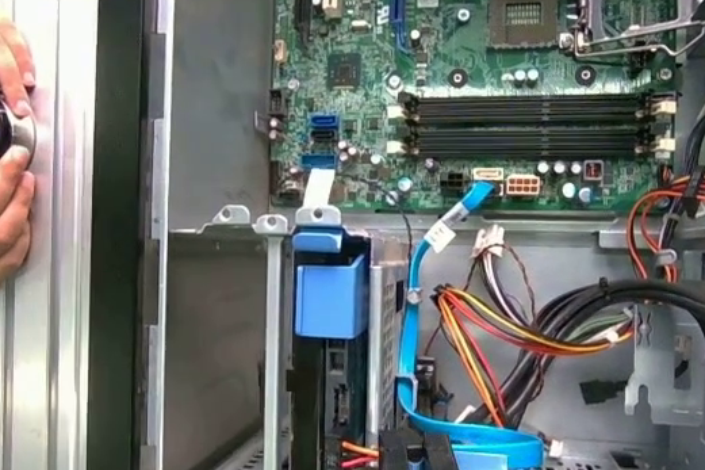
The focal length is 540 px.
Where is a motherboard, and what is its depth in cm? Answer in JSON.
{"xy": [455, 50], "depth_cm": 32.7}
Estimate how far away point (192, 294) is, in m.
0.263
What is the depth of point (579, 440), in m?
0.327
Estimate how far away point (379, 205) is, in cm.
33.6
